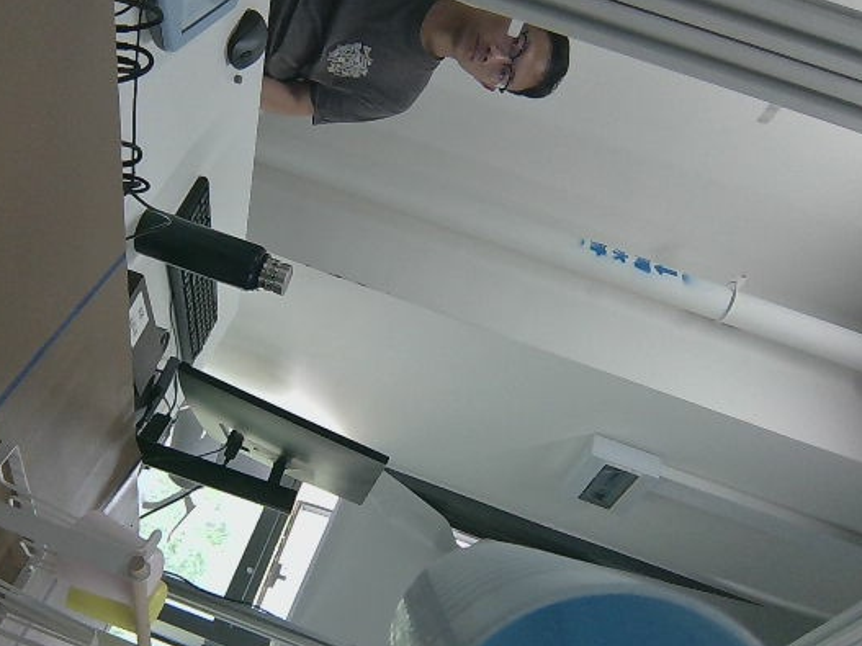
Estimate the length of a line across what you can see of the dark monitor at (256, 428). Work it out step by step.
Real span ≈ 31.6 cm
Edges: (184, 395), (374, 482)
Apparent span = √((374 − 184)² + (482 − 395)²) = 209 px
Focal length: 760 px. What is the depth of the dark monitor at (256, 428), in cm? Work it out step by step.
Distance = focal length × real span / apparent span = 760 × 31.6 / 209 = 114.9 cm
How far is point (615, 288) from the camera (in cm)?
261.3
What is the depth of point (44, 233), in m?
0.635
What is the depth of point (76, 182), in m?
0.657
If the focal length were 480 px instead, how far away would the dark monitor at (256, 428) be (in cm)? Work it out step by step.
Distance = focal length × real span / apparent span = 480 × 31.6 / 209 = 72.6 cm
